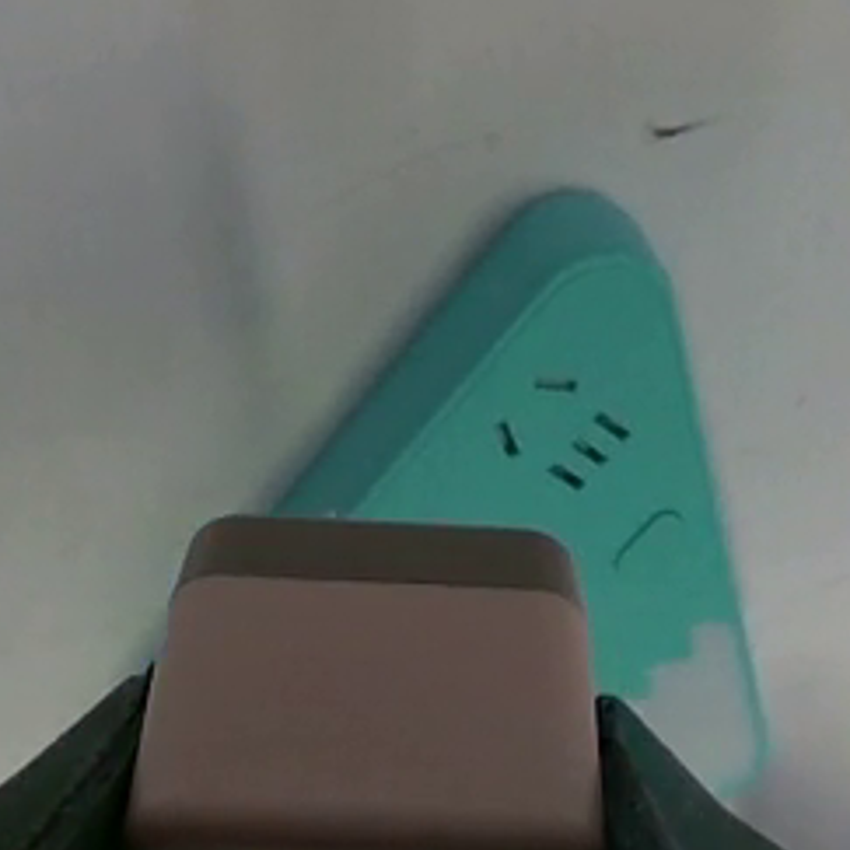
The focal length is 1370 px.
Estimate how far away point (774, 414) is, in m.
0.307
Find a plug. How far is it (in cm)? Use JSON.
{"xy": [365, 757], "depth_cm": 11.5}
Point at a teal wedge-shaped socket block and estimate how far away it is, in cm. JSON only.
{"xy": [606, 459], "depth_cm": 25.5}
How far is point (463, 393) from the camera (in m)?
0.243
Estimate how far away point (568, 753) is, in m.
0.116
